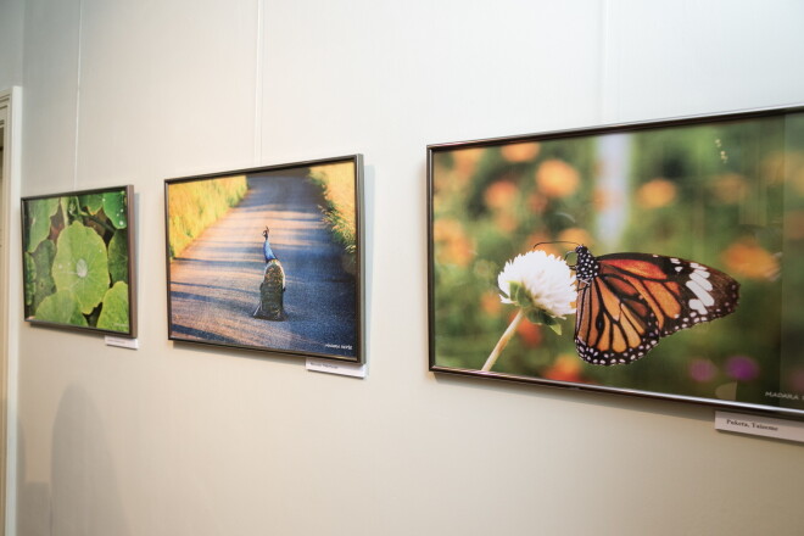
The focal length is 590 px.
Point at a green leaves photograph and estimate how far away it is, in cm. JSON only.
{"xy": [79, 260], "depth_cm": 181.1}
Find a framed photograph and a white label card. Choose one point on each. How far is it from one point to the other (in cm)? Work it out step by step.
Framed photograph: at (269, 260), depth ≈ 135.9 cm
White label card: at (336, 368), depth ≈ 129.2 cm
Difference in the image plane ≈ 28.9 cm
Depth difference = 135.9 − 129.2 = 6.7 cm
Total distance = √(difference in the image plane² + depth difference²) = √(28.9² + 6.7²) = 29.7 cm
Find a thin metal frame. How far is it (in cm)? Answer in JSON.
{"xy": [359, 256], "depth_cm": 122.2}
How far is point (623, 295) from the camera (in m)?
0.99
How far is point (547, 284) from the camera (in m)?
1.05
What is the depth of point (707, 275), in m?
0.93
